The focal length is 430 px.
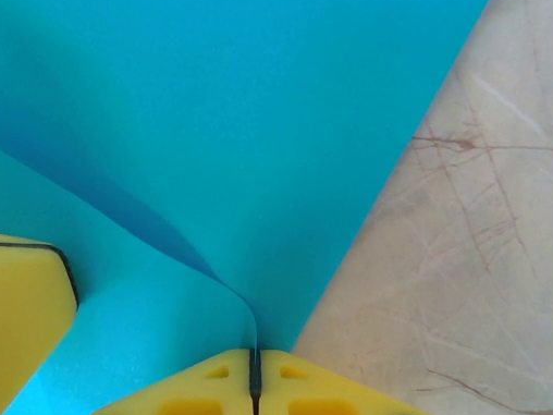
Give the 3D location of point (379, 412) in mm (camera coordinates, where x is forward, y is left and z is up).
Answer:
(65, -15, -31)

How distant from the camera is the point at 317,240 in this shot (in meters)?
0.082

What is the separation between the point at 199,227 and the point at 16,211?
0.148ft

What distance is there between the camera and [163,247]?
88 millimetres

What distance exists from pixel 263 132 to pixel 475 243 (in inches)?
1.68

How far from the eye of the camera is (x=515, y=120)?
72 mm

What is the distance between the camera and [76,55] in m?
0.082

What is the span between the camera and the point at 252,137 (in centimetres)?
7.9

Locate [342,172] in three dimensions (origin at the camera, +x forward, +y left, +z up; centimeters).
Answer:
(7.8, -1.2, 0.6)

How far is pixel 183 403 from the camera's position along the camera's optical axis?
0.069m

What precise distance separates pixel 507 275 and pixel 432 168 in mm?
24

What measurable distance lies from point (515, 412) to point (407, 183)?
1.96 inches

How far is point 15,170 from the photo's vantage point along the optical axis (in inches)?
3.63

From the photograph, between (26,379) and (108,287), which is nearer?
(26,379)

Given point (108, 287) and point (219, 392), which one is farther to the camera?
point (108, 287)

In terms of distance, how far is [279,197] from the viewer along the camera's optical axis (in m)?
0.081

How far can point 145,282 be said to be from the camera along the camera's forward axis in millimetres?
91

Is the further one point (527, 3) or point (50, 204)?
point (50, 204)

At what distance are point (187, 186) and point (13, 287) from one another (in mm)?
35

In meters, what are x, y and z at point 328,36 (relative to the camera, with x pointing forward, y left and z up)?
(0.072, -0.009, 0.029)

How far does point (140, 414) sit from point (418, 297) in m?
0.053
